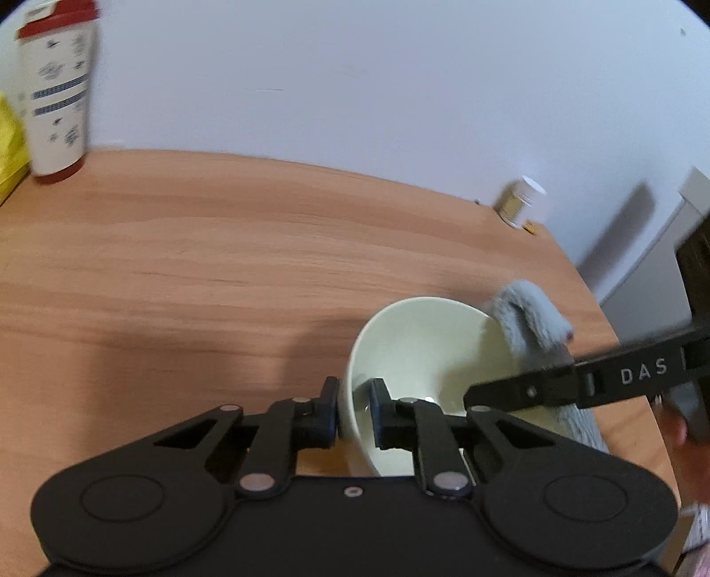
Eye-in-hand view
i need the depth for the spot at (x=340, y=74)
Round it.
12 inches.
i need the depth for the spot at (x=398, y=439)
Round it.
4 inches.
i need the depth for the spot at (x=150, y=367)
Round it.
6 inches.
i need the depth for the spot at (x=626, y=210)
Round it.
22 inches.
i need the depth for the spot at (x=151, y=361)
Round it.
6 inches.
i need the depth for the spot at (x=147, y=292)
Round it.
7 inches.
